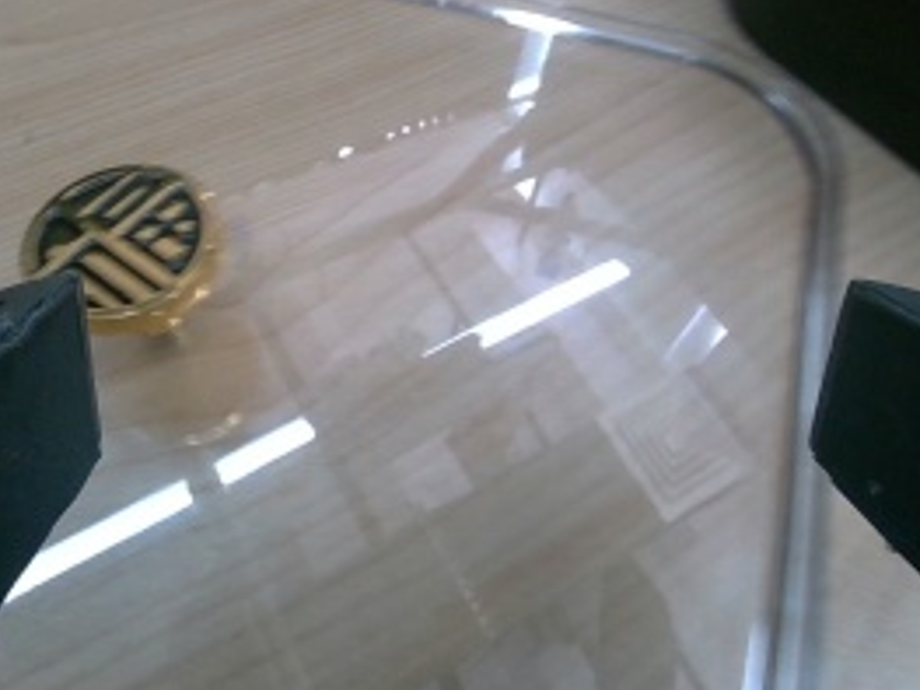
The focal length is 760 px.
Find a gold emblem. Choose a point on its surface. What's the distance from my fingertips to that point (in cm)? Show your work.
Where the fingertips would meet: at (449, 331), depth ≈ 11.4 cm
Gold emblem: at (124, 236), depth ≈ 12.9 cm
Ahead = object depth − fingertip depth = 12.9 − 11.4 = 1.5 cm
Right of the fingertips ≈ -5.4 cm
Down from the fingertips ≈ -1.5 cm
Straight-line distance = √(ahead² + right² + down²) = √(1.5² + (-5.4)² + (-1.5)²) = 5.8 cm
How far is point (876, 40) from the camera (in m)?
0.172
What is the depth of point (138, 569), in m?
0.130
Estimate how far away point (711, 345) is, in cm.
15.2
